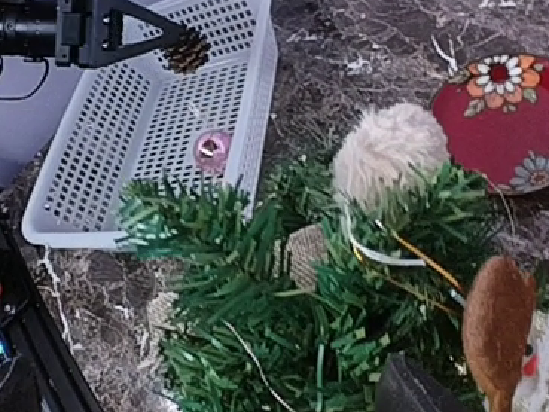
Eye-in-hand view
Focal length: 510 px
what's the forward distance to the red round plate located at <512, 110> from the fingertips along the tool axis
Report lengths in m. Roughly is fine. That'd be 0.32 m.
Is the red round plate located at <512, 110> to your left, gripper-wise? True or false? false
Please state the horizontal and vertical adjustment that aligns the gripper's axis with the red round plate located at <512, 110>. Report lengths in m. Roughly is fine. Move 0.28 m right and 0.07 m down.
